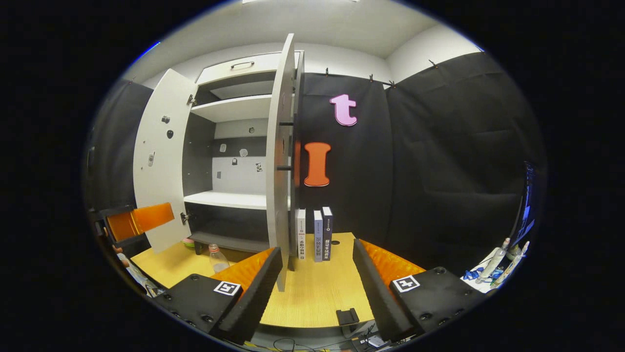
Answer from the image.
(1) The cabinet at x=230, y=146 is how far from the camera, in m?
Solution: 0.803
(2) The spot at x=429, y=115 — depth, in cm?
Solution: 71.1
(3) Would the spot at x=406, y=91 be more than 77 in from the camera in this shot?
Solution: Nope
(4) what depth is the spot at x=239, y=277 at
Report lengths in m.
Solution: 0.079
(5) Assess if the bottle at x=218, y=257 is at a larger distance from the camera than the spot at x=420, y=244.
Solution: Nope
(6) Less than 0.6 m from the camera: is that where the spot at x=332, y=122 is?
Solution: Nope
